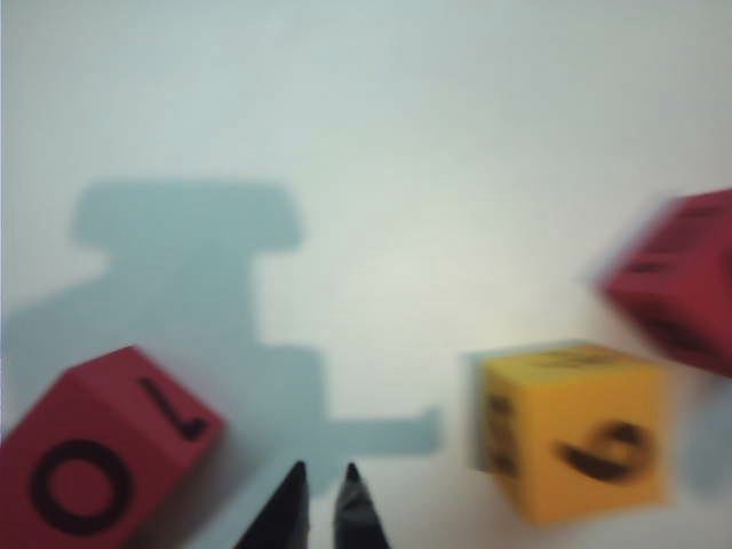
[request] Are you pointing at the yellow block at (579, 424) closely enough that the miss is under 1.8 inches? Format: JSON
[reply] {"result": false}
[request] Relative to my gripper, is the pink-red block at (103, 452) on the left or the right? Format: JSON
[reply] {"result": "left"}
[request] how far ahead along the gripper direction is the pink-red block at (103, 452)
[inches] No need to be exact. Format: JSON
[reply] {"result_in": 2}
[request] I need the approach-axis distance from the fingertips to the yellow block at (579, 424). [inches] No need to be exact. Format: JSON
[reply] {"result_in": 2}
